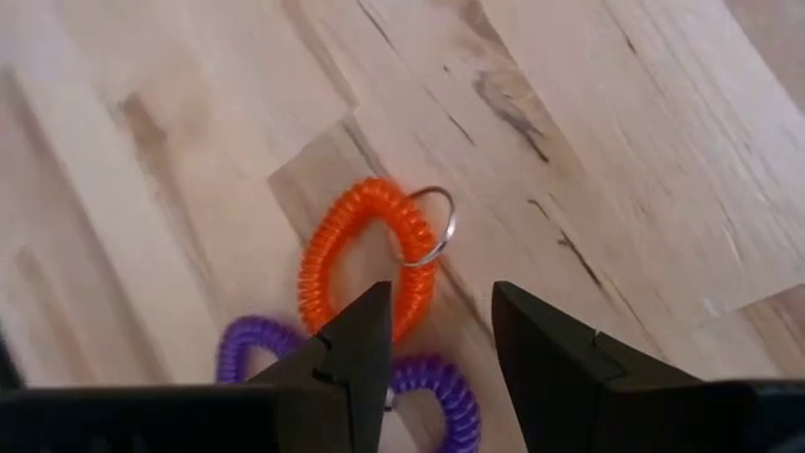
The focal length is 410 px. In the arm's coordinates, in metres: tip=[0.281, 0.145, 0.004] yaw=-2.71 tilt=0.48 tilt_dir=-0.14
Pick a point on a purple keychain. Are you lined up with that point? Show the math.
Purple keychain: at (420, 373)
Going straight down, the gripper lands at: (465, 285)
Gap right in the image ≈ -0.011 m
Gap up in the image ≈ -0.027 m
Image right, in the arm's axes = (cos(yaw), sin(yaw)) = (cos(-2.71), sin(-2.71)) = (-0.908, -0.418)
Image up, in the arm's axes = (-sin(yaw), cos(yaw)) = (0.418, -0.908)
Move = gap right × image right + gap up × image up = -0.011 × (-0.908, -0.418) + (-0.027) × (0.418, -0.908) = (-0.001, 0.029) m
Target = tip + move = (0.281, 0.145) + (-0.001, 0.029) = (0.280, 0.174) m
Distance to move = √((-0.001)² + 0.029²) = 0.029 m
Lined up (within 0.02 m)? 0.029 ≥ 0.02, so no
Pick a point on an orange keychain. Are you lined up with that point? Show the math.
Orange keychain: at (375, 199)
Going straight down, the gripper lands at: (465, 285)
Gap right in the image ≈ -0.026 m
Gap up in the image ≈ 0.025 m
Image right, in the arm's axes = (cos(yaw), sin(yaw)) = (cos(-2.71), sin(-2.71)) = (-0.908, -0.418)
Image up, in the arm's axes = (-sin(yaw), cos(yaw)) = (0.418, -0.908)
Move = gap right × image right + gap up × image up = -0.026 × (-0.908, -0.418) + 0.025 × (0.418, -0.908) = (0.034, -0.012) m
Target = tip + move = (0.281, 0.145) + (0.034, -0.012) = (0.315, 0.133) m
Distance to move = √(0.034² + (-0.012)²) = 0.036 m
Lined up (within 0.02 m)? 0.036 ≥ 0.02, so no
